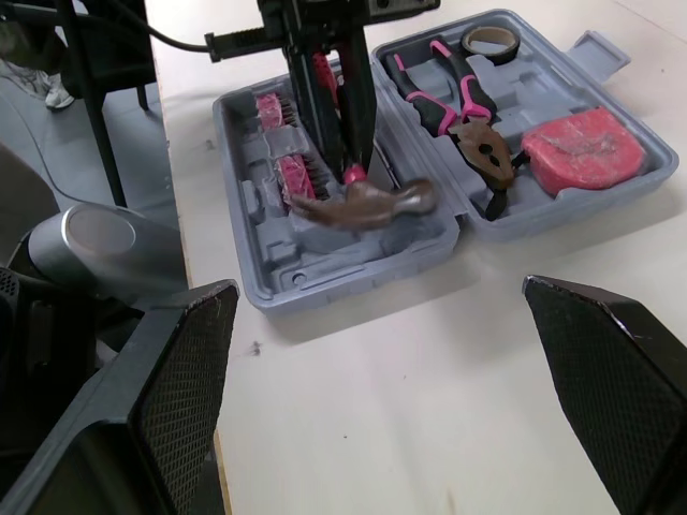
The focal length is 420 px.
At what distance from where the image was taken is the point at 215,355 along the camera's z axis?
84mm

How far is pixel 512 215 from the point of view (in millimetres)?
229

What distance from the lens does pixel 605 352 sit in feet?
0.235

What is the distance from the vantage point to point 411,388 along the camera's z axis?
0.203m

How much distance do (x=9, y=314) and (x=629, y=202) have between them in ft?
1.348

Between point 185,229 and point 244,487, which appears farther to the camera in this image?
point 185,229

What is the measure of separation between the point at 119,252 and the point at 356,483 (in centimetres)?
30.8

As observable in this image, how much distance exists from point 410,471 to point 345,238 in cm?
12.3

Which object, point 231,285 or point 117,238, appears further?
point 117,238

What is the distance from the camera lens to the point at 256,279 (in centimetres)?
23.1

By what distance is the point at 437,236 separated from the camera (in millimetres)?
226

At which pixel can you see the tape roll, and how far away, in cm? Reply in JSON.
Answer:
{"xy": [495, 44], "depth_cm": 33.3}

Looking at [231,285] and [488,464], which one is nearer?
[231,285]

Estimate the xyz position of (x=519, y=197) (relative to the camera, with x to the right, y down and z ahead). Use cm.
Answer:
(10.0, -3.5, 24.3)

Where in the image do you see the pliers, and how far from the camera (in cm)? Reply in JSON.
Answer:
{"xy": [468, 107], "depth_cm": 27.7}

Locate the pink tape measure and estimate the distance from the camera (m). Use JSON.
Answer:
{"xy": [586, 146], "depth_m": 0.241}

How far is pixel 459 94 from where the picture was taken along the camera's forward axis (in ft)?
0.970

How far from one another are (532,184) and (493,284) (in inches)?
2.76

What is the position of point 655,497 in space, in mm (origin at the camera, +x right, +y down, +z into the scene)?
(46, 36, 62)

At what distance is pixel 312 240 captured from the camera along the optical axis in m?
0.242
